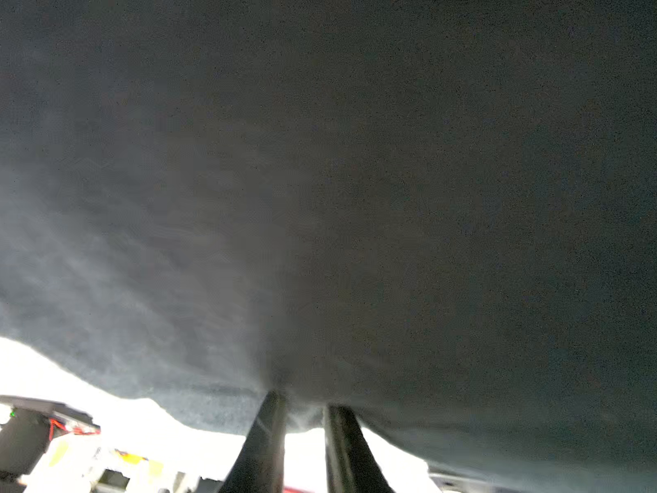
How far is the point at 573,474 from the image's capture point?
4.42 inches

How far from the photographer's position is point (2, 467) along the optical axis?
12.03 inches

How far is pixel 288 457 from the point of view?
216 millimetres

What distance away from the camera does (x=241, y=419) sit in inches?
4.73

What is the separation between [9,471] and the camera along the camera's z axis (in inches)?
12.09

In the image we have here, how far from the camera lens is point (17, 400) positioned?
32.1cm
